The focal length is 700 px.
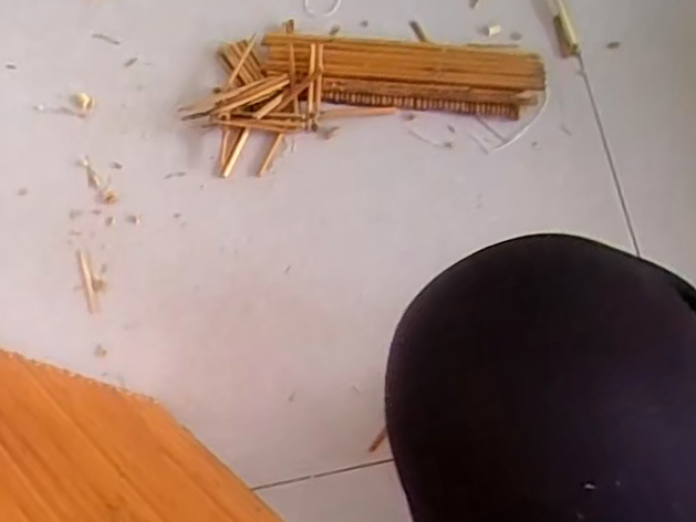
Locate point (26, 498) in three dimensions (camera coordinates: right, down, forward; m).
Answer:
(-0.153, 0.112, 0.331)

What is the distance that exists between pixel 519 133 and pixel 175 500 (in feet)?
1.464

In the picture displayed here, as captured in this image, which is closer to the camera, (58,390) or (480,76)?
(58,390)

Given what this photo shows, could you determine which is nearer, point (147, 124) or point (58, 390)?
point (58, 390)

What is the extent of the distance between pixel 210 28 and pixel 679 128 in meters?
0.463

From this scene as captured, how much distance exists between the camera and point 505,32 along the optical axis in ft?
2.252

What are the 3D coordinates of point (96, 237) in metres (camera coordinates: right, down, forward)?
(-0.240, -0.023, 0.668)

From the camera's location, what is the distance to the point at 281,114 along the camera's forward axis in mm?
673

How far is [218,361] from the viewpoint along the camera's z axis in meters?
0.647

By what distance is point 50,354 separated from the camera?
64.4cm

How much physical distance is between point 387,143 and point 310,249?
0.414 ft

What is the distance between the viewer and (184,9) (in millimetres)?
708

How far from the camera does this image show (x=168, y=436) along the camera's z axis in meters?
0.561

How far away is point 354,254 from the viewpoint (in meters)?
0.666

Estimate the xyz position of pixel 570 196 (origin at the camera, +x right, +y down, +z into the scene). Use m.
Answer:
(0.206, -0.060, 0.647)

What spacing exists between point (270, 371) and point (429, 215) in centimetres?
21.0

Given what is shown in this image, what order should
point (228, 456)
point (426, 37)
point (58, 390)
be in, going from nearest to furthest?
point (58, 390) → point (228, 456) → point (426, 37)

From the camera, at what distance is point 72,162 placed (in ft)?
2.233

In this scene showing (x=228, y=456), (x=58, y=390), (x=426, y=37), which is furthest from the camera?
(x=426, y=37)

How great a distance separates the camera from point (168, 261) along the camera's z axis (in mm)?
664

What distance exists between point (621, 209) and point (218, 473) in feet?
1.369

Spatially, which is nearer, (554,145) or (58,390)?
(58,390)
